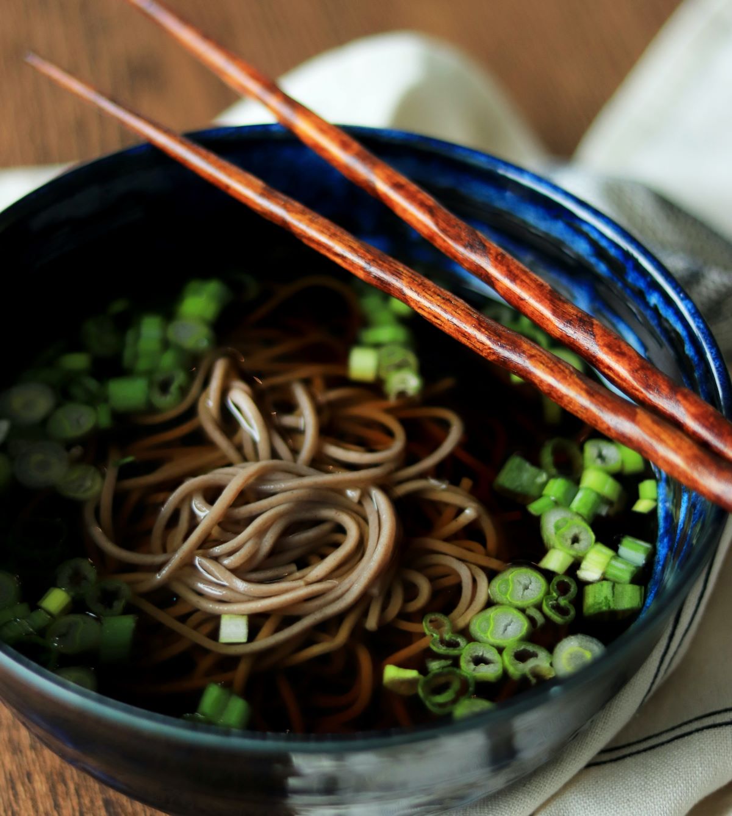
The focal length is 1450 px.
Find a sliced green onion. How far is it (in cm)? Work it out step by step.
Pixel: (499, 626)
Edges: (470, 627), (530, 625)
Size in pixels = √((530 - 470)² + (627 - 625)²) = 60 px
True size ≈ 1.2 cm
Depth = focal length × true size / size in pixels = 1450 × 1.2 / 60 = 29.0 cm
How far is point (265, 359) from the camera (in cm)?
33.2
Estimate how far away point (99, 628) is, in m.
0.282
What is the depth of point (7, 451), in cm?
30.6
